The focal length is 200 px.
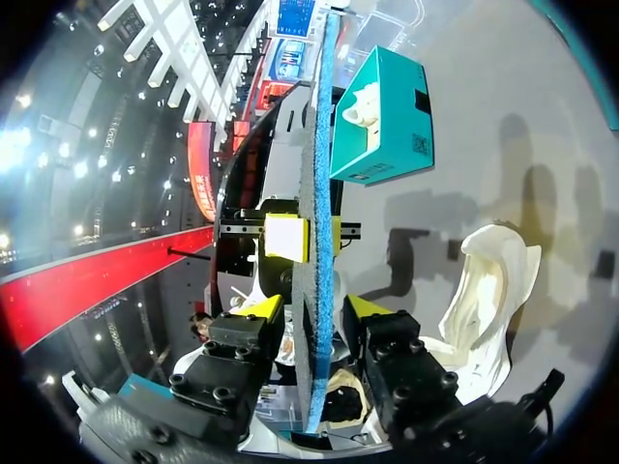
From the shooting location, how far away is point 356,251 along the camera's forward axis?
75.7cm

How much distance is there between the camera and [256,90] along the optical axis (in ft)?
19.71

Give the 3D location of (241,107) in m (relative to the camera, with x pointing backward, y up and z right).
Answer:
(-6.012, 3.972, -2.508)

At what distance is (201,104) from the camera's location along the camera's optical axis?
222.36 inches

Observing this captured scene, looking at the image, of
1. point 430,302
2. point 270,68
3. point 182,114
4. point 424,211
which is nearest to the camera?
point 430,302

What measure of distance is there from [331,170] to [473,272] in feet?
2.02

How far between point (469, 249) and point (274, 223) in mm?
190

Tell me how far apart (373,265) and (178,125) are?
7185 millimetres

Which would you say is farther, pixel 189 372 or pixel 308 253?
pixel 308 253

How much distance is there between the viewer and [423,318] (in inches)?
13.62

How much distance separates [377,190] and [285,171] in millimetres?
2107

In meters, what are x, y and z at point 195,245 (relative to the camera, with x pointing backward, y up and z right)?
(-6.154, -0.777, -4.014)

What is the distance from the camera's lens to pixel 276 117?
8.192 ft

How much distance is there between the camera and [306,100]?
100.42 inches

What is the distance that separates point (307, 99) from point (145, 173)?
5.13 m

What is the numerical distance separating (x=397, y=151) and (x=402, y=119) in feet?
0.25

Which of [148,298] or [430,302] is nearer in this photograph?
[430,302]

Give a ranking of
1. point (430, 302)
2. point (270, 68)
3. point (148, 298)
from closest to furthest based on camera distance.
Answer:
point (430, 302)
point (148, 298)
point (270, 68)

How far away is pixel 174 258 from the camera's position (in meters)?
5.67

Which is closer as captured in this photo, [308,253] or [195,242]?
[308,253]

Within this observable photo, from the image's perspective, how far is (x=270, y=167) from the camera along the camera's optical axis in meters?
2.55

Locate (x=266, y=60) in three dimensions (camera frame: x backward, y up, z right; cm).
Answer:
(-561.2, 589.6, -171.8)

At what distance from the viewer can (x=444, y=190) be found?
0.34 metres
